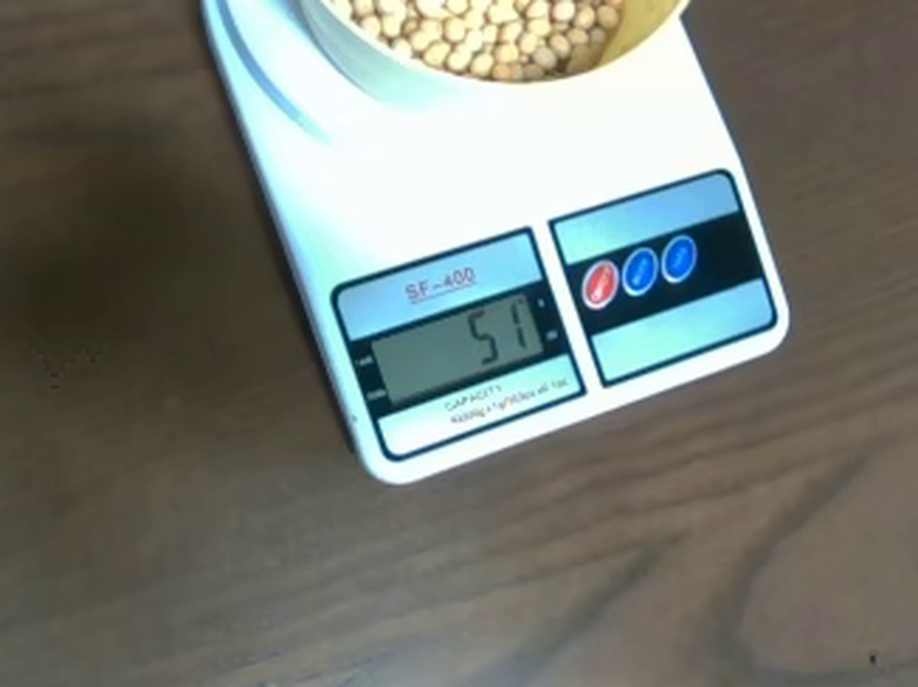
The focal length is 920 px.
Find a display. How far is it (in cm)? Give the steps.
Location: (480, 342)
Edges: (380, 375), (532, 323)
Span in pixels = √((532 - 380)² + (375 - 323)²) = 161 px
Physical span ≈ 5.0 cm
Depth = focal length × physical span / span in pixels = 920 × 5.0 / 161 = 28.6 cm
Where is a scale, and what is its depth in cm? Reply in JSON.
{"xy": [525, 240], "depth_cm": 28.3}
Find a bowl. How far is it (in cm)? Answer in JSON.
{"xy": [367, 66], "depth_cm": 23.6}
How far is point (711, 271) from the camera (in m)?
0.295
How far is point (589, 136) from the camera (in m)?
0.291
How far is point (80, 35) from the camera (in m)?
0.293
